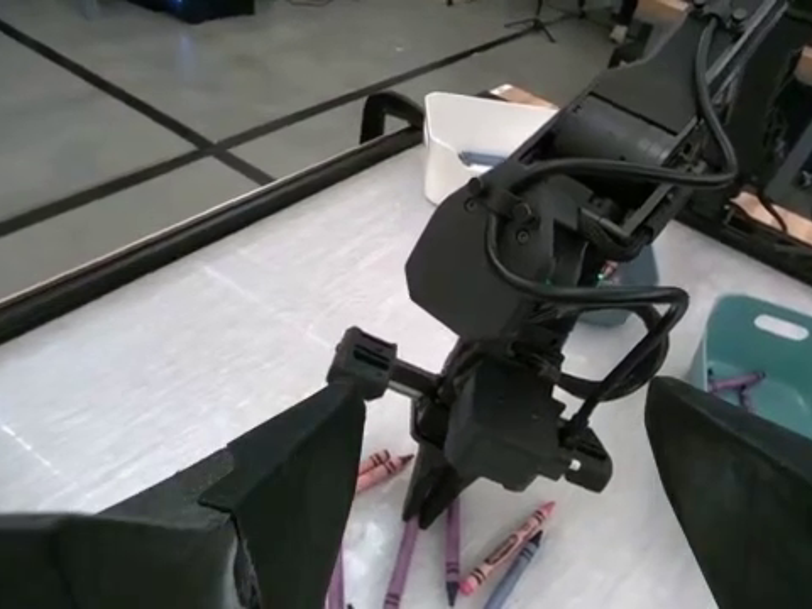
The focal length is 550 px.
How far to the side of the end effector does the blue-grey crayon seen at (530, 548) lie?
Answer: Right by 0.040m.
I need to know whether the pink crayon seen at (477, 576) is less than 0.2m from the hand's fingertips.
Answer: No.
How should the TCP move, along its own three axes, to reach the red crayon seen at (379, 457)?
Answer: Left by 0.064m, down by 0.176m, forward by 0.231m.
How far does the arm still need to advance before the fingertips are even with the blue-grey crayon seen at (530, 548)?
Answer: ~0.191m.
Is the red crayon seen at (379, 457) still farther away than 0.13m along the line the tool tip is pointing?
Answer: Yes.
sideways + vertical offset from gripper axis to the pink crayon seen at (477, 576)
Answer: Right by 0.004m, down by 0.220m.
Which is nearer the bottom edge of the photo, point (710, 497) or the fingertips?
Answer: Point (710, 497).
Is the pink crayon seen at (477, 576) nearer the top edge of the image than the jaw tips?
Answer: No.
